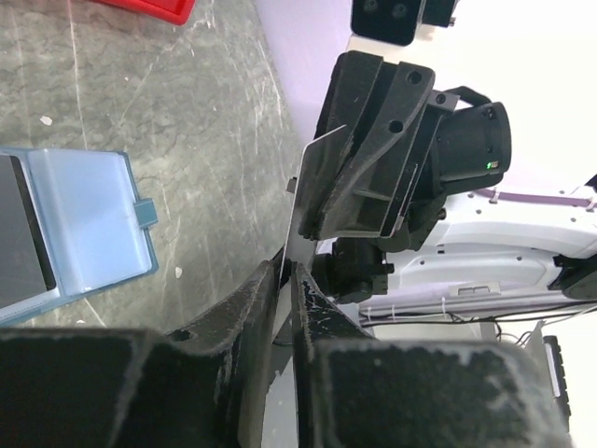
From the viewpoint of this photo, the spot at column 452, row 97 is 9 in away.
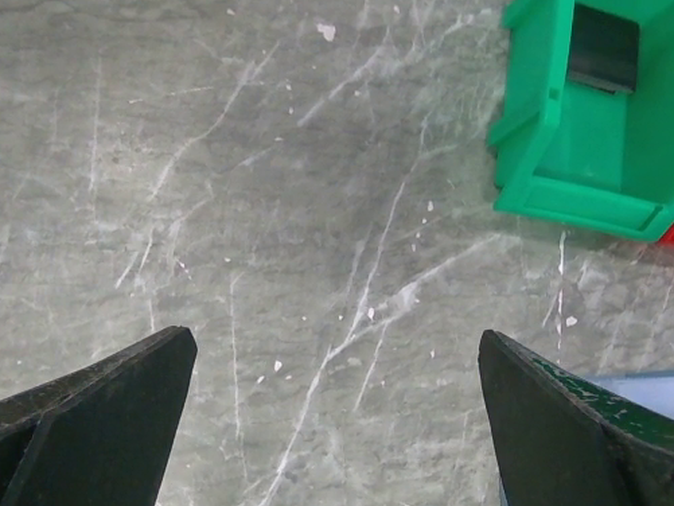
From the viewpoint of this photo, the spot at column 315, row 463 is 13 in away.
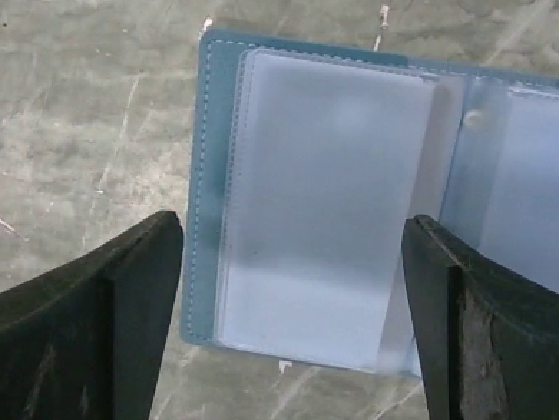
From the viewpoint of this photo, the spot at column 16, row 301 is 4 in away.
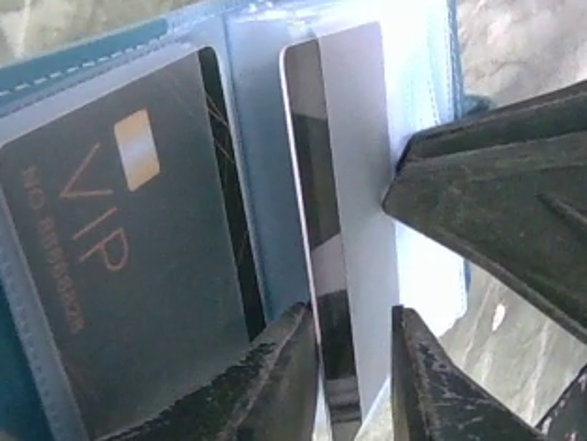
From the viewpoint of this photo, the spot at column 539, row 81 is 10 in away.
